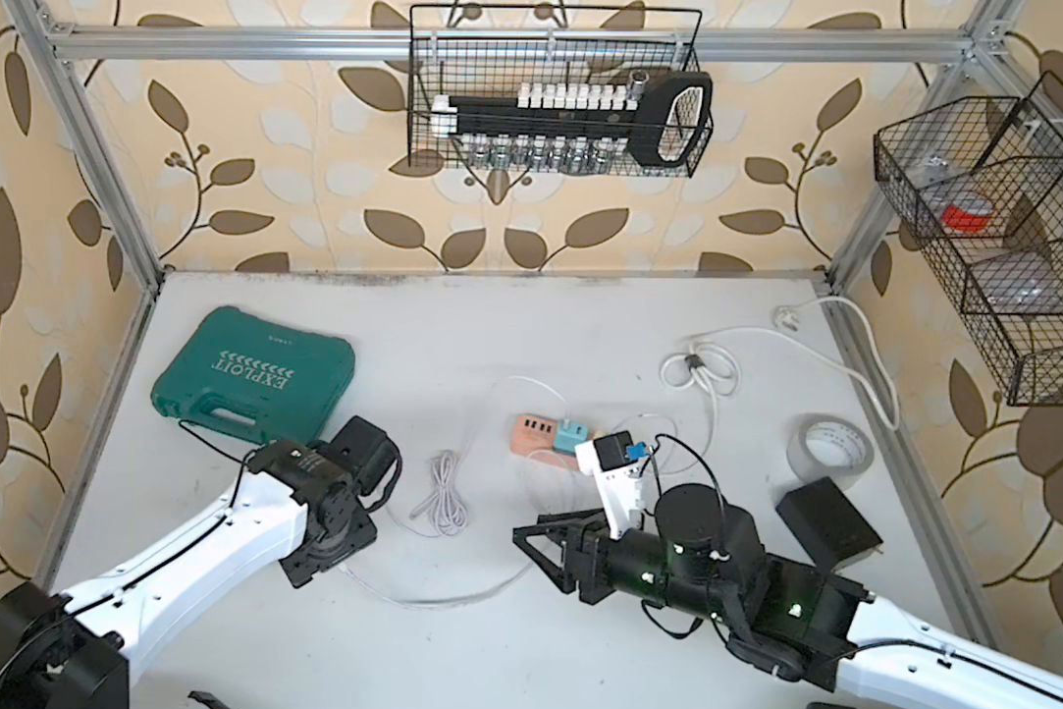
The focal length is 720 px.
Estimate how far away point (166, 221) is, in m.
1.20
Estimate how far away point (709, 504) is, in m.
0.56
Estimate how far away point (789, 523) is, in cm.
93.2
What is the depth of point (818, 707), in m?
0.69
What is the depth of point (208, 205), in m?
1.16
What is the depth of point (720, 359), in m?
1.11
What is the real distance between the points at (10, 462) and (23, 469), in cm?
3.0
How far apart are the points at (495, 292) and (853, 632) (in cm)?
79.8
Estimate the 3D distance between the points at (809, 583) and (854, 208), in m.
0.81
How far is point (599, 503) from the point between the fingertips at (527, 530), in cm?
10.3
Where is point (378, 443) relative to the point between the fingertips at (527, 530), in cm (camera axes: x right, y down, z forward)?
-14.6, -9.2, -3.4
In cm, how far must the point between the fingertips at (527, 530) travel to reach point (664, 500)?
18.3
